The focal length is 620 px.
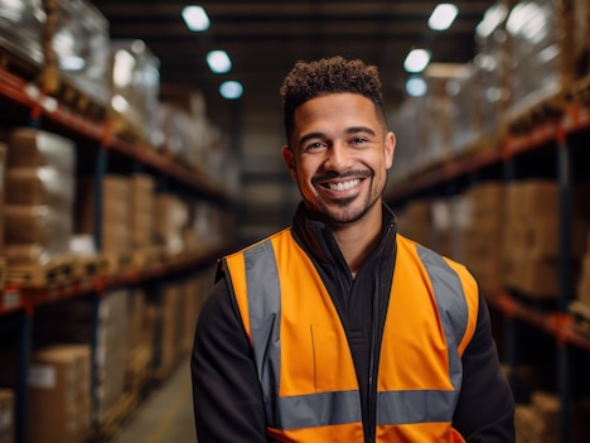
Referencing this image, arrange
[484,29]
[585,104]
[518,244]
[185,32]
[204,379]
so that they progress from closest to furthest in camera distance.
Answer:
[204,379] < [585,104] < [518,244] < [484,29] < [185,32]

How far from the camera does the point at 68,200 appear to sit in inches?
168

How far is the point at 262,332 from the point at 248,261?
0.89ft

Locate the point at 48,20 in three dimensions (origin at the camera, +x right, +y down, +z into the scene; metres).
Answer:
(-1.55, -1.27, 4.00)

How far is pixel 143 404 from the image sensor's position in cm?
670

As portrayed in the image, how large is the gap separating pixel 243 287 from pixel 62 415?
2857 millimetres

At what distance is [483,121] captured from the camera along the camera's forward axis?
565 centimetres

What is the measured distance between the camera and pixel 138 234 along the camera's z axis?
245 inches

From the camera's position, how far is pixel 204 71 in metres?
14.0

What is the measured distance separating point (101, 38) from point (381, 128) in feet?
11.7

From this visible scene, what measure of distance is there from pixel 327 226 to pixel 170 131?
5934 mm

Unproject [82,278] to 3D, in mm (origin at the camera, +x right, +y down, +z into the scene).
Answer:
(-1570, 421, 4680)

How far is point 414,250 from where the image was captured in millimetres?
2298

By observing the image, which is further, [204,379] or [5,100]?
[5,100]

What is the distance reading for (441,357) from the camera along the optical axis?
204cm

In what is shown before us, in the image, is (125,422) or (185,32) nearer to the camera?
(125,422)

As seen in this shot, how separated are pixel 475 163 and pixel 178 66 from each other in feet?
30.8

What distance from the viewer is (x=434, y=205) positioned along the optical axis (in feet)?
24.7

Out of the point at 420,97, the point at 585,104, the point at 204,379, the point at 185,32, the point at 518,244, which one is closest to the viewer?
the point at 204,379

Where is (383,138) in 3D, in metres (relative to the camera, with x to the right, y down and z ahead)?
(0.33, -0.31, 2.25)

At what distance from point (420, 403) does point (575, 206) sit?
276 centimetres

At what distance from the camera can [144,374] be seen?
6.90 metres
